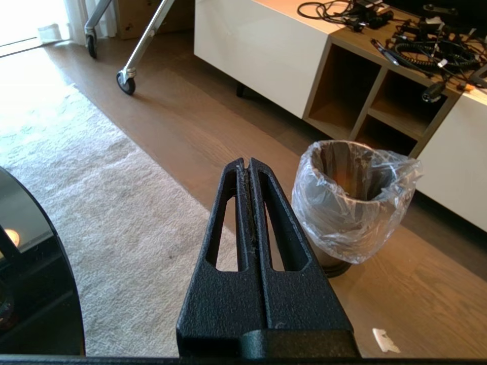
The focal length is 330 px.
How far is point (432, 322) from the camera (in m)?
0.837
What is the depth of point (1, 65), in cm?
151.9
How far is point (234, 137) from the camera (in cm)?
128.9
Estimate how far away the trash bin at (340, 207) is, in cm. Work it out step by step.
True size ≈ 22.6 cm
Edges: (292, 194), (398, 224)
Apparent size = √((398 - 292)² + (224 - 194)²) = 110 px
Distance = focal length · true size / apparent size = 330 · 22.6 / 110 = 67.8 cm
